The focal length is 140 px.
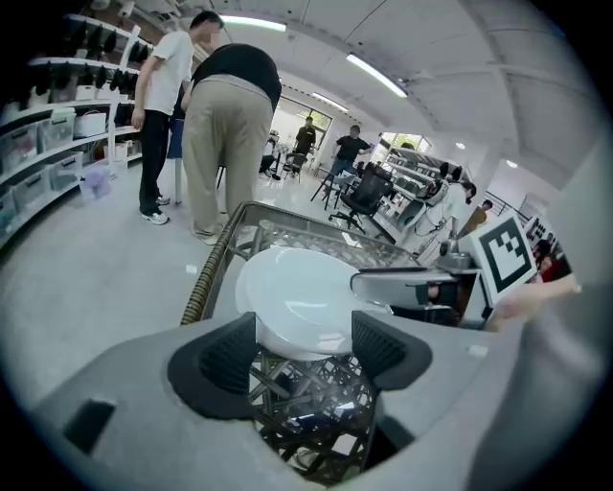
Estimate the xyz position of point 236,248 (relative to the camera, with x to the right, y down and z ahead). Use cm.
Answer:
(-10.6, 1.2, 20.8)

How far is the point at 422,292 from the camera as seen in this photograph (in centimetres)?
10.4

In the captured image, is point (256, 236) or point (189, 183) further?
point (189, 183)

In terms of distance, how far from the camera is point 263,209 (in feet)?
1.05

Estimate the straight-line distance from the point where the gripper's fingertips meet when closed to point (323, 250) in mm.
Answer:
203

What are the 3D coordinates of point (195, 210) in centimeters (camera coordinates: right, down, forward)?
(-69.7, -19.4, 78.2)

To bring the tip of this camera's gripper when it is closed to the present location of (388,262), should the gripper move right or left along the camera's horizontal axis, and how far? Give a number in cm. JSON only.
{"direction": "right", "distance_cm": 23.8}

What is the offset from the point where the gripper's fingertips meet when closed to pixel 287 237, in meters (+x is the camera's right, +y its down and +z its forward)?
(-0.044, -0.061, 0.184)

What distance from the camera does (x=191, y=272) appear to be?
0.78 meters

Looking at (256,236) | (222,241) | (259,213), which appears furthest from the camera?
(259,213)

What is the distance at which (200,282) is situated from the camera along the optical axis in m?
0.13

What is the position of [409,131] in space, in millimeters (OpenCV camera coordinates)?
(2913, -3056, 2940)

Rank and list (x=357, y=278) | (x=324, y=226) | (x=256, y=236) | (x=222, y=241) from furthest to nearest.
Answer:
(x=324, y=226)
(x=256, y=236)
(x=222, y=241)
(x=357, y=278)

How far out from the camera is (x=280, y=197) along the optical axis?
7.376 feet

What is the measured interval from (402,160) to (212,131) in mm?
3641

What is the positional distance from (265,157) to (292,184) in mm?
815

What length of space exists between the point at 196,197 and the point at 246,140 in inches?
17.36

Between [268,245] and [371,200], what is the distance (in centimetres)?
224.4

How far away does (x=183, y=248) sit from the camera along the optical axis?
86.8 centimetres

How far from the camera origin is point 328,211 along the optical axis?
2499 millimetres

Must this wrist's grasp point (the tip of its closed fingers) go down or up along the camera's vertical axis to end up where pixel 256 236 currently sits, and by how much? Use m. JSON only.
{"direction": "up", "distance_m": 0.062}

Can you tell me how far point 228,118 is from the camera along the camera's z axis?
48.1 centimetres

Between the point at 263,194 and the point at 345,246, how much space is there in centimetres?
204.3

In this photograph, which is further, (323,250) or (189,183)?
(189,183)

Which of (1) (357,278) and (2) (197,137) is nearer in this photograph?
(1) (357,278)

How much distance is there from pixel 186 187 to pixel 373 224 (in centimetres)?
337.5

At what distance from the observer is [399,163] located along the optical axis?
8.906 feet
